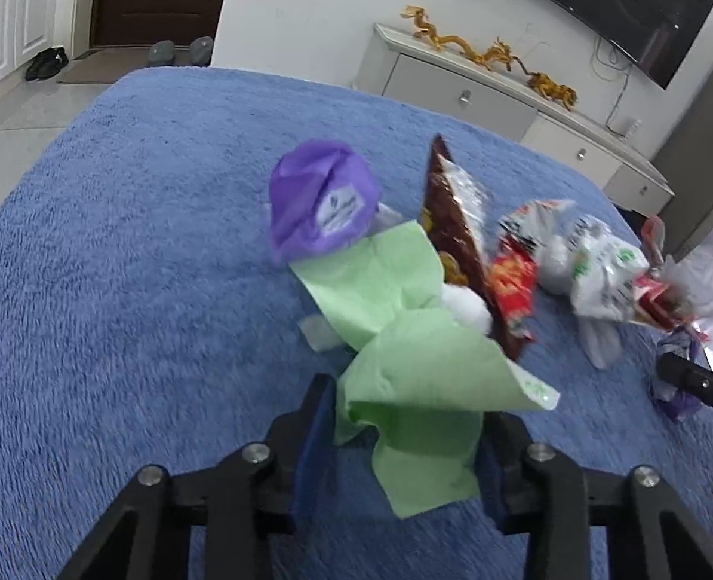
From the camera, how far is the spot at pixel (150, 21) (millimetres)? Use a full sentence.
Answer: The spot at pixel (150, 21) has a depth from the camera of 1391 millimeters.
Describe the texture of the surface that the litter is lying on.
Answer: It has a soft, fuzzy, shaggy pile.
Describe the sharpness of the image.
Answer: Slightly soft and grainy.
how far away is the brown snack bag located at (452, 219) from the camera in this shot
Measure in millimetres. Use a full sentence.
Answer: The camera sees the brown snack bag located at (452, 219) at a depth of 192 millimeters.
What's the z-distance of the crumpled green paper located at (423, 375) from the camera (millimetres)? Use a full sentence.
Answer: From where the picture was taken, the crumpled green paper located at (423, 375) is about 91 millimeters away.
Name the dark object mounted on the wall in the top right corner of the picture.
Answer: It is a flat-screen television.
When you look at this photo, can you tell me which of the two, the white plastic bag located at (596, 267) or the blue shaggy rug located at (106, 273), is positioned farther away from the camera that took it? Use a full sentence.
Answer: Of the pair the white plastic bag located at (596, 267) and the blue shaggy rug located at (106, 273), the one farther out is the white plastic bag.
